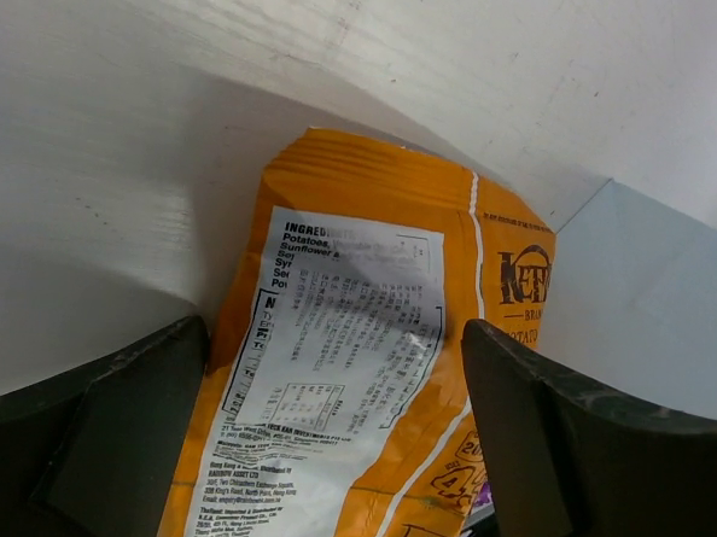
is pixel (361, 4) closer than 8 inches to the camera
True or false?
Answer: true
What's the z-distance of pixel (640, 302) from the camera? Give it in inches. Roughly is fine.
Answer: ~10 inches
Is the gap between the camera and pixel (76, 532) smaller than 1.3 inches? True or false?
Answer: false
